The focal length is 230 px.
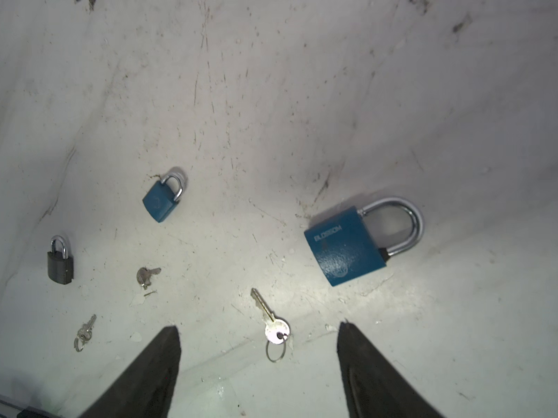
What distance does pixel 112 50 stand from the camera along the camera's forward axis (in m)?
0.19

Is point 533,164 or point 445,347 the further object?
point 445,347

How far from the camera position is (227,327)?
19.8 centimetres

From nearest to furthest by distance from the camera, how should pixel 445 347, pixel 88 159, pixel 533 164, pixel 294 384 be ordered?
pixel 533 164 → pixel 445 347 → pixel 294 384 → pixel 88 159

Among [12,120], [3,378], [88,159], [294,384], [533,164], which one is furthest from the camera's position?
[3,378]

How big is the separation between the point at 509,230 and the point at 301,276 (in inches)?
4.51

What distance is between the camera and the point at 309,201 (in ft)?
0.53

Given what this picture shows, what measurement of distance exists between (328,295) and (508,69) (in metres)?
0.15

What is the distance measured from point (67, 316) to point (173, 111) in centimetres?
28.3

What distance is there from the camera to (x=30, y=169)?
0.819 ft

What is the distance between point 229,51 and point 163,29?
63 millimetres

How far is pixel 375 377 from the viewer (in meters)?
0.07

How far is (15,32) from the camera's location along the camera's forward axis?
22.2cm

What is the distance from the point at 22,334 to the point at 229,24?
18.97 inches

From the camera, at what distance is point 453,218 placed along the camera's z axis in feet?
0.46

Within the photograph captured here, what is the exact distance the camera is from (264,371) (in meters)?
0.19

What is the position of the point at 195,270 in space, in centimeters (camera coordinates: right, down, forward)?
(-7.3, 5.0, 19.9)

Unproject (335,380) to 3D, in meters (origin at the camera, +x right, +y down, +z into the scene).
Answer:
(0.039, 0.115, 0.176)

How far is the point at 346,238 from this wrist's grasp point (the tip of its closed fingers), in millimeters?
76

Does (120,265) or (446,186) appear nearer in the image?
(446,186)

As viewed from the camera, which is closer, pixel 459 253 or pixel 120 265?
pixel 459 253

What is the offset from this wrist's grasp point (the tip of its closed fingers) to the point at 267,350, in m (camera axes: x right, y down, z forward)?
(0.000, 0.057, 0.094)

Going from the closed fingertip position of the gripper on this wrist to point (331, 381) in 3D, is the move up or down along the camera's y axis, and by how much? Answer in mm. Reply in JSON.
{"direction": "down", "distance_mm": 68}

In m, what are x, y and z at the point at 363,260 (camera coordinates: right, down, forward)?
(0.048, 0.028, 0.143)

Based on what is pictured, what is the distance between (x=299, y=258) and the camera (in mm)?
169

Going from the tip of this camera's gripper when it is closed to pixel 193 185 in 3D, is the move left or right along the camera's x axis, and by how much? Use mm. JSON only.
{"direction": "left", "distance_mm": 60}
